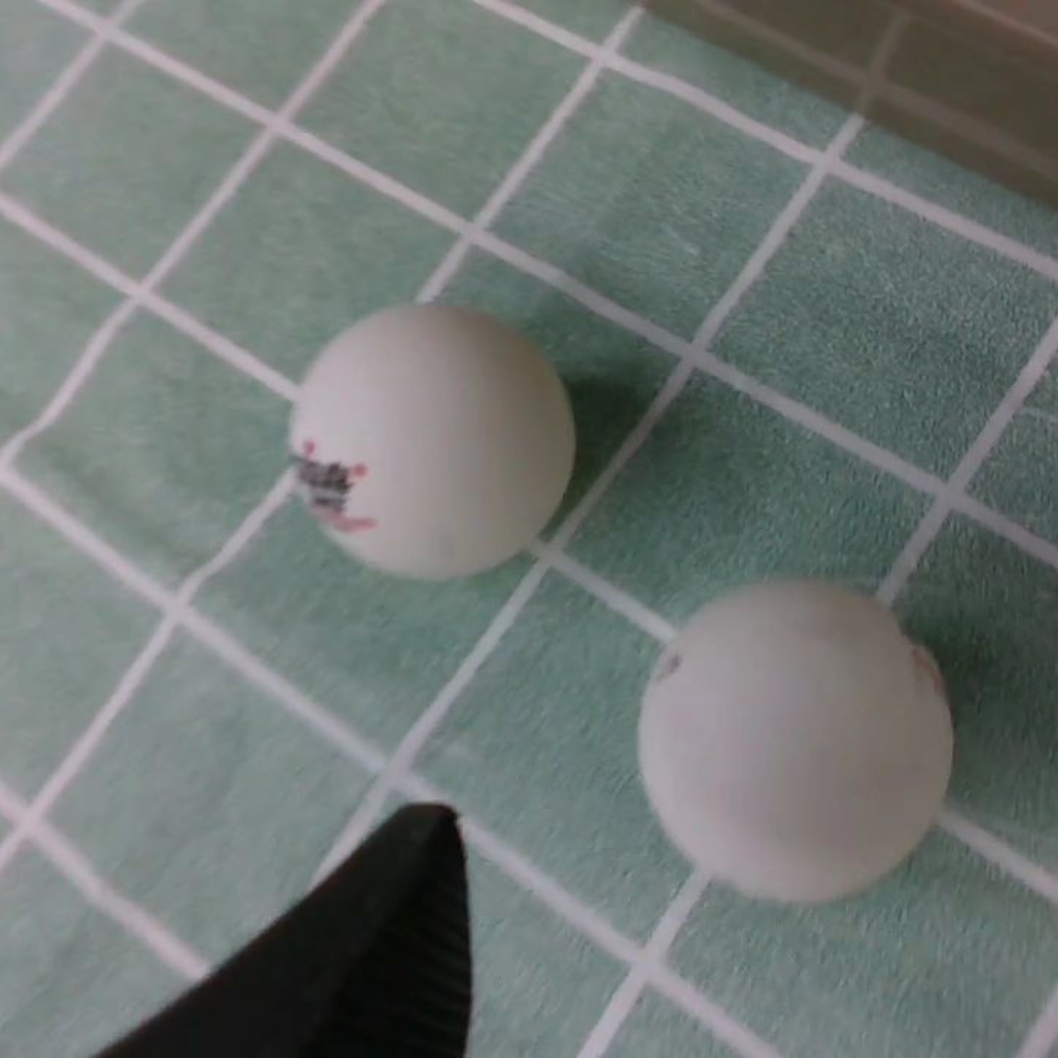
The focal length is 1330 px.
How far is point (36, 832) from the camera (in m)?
0.223
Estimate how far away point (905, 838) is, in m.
0.175
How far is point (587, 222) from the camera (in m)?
0.243
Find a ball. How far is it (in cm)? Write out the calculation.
Location: (792, 707)
Edges: (794, 581), (794, 901)
Apparent size = 901 - 581 = 320 px
True size ≈ 4.2 cm
Distance from the camera = focal length · true size / apparent size = 1330 · 4.2 / 320 = 17.5 cm
